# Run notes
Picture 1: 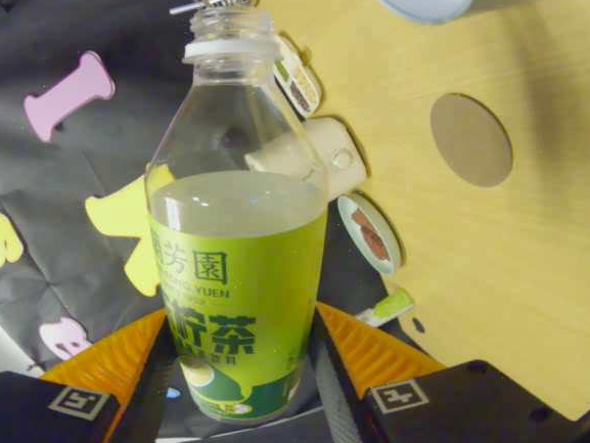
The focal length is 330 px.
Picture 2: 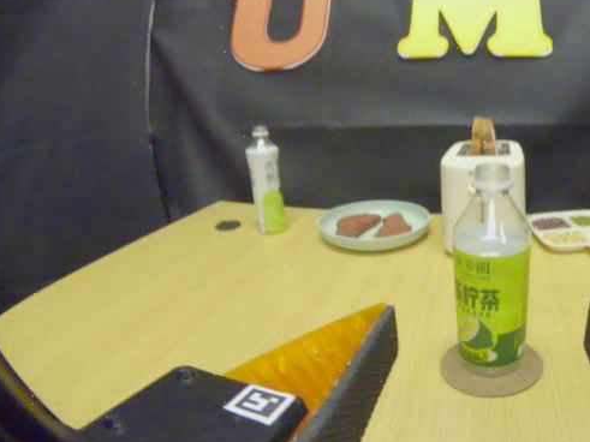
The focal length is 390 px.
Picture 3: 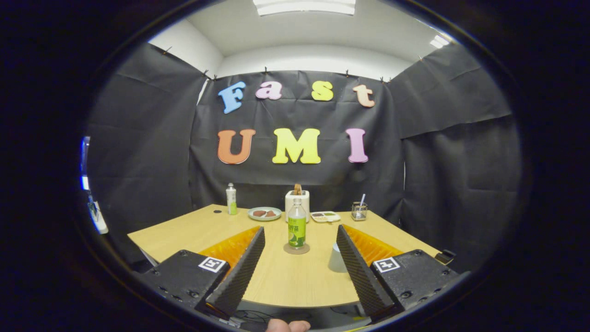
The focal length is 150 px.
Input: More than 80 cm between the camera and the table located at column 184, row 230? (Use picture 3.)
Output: no
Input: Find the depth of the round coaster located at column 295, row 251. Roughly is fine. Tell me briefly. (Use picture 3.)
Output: About 43 cm from the camera.
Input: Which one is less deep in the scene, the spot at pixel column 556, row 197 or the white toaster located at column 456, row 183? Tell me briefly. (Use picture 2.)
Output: The white toaster located at column 456, row 183 is closest.
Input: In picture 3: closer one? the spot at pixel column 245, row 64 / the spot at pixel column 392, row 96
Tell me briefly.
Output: The spot at pixel column 392, row 96, I think.
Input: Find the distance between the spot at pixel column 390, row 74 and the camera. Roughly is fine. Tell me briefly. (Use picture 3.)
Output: The depth is 115 cm.
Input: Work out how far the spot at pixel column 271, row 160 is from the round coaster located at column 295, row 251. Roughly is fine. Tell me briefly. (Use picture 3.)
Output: Best guess: 76 cm.
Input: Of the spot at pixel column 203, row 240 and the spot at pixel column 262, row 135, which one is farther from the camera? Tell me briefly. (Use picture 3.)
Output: The spot at pixel column 262, row 135, I'd say.
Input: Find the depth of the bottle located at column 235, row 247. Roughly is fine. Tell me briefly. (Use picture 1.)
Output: Its depth is about 9 cm.
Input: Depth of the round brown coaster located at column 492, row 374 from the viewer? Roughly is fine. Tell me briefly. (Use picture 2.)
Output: Depth: 29 cm.
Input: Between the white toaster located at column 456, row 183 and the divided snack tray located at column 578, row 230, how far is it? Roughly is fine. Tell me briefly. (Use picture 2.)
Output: The distance is about 23 cm.
